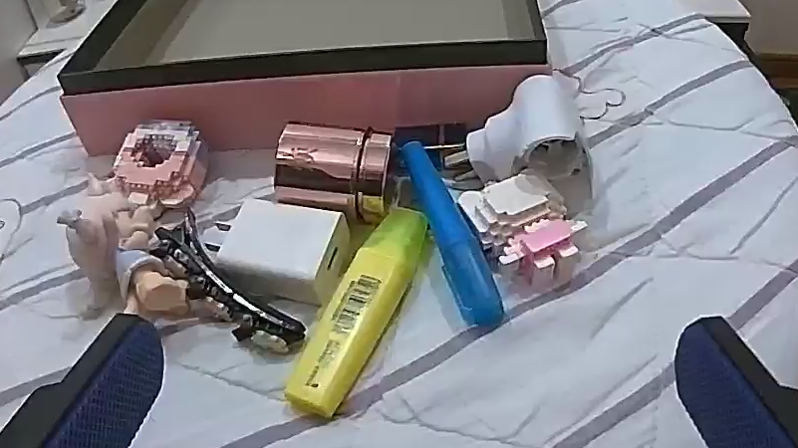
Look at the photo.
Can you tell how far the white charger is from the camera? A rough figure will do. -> 10 in
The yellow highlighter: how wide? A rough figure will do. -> 1 in
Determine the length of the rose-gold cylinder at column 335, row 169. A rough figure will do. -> 2 in
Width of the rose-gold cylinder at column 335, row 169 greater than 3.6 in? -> nope
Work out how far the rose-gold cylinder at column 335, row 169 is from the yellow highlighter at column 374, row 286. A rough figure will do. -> 2 in
